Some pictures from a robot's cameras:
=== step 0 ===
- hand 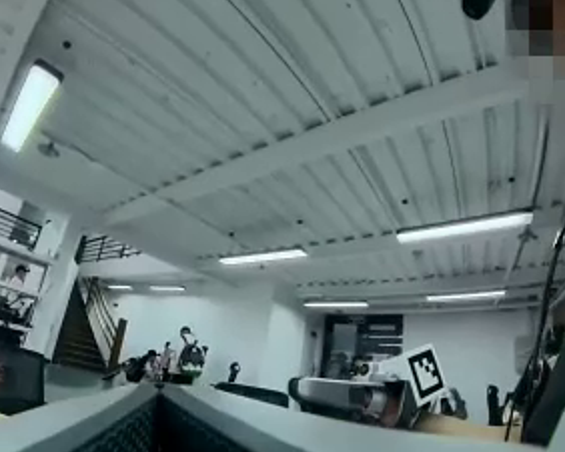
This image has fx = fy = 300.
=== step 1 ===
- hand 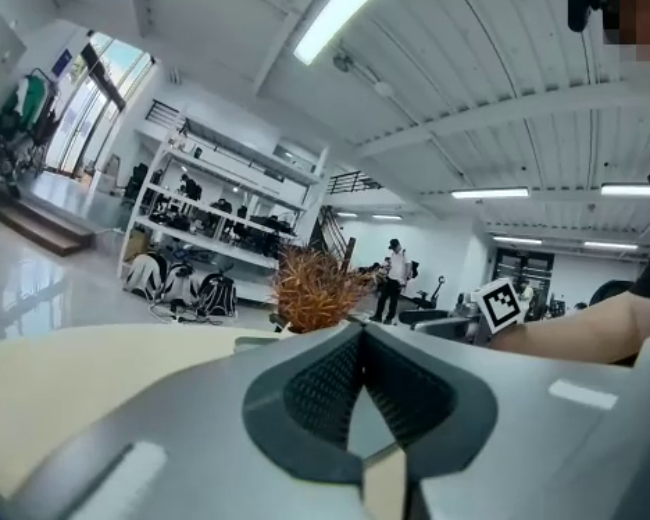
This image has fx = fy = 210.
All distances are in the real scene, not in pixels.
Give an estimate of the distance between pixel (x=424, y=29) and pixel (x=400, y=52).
1.1 feet

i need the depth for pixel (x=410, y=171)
11.3 feet

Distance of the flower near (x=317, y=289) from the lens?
1.2 feet

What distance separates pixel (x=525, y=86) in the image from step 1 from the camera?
3.0 feet

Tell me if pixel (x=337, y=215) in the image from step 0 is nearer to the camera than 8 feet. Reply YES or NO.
NO

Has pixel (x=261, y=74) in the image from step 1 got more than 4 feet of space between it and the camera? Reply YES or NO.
YES

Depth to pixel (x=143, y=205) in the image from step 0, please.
10.8 feet

